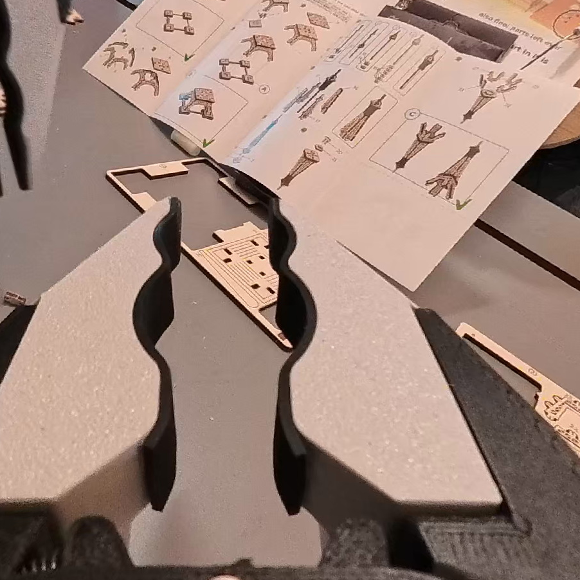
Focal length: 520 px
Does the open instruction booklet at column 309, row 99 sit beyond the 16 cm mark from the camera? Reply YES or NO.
YES

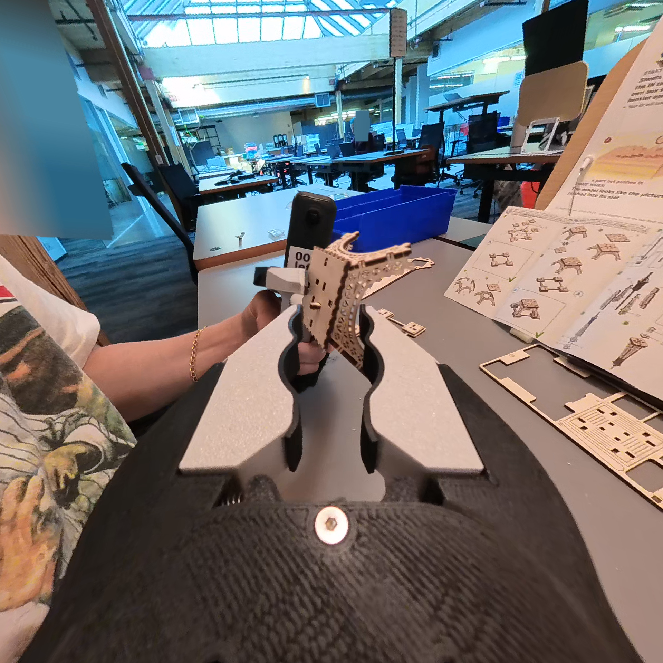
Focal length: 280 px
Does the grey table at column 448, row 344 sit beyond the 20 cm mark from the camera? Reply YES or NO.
YES

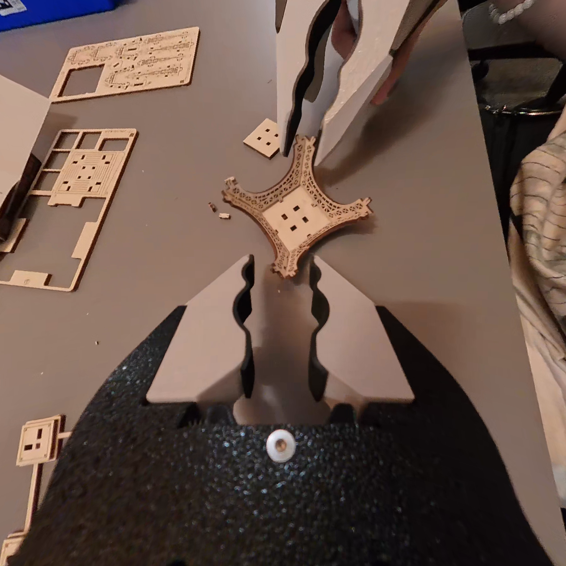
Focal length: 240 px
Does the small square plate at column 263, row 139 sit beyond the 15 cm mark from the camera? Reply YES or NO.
YES

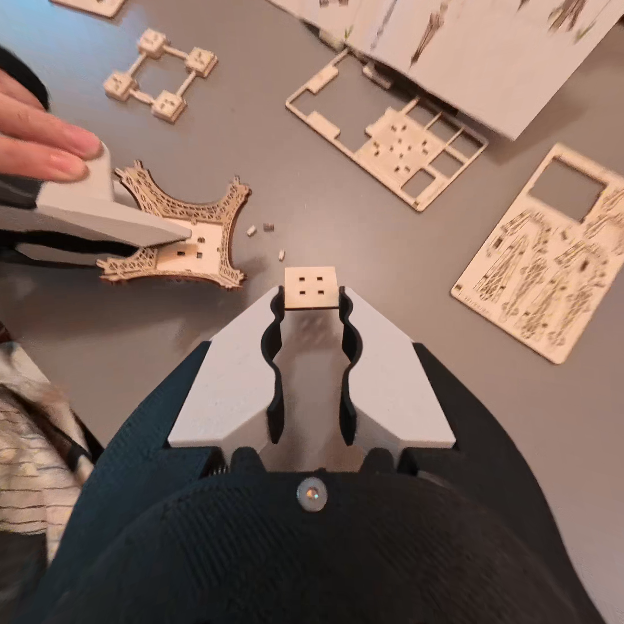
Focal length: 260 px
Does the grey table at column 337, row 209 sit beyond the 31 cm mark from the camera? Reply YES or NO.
NO

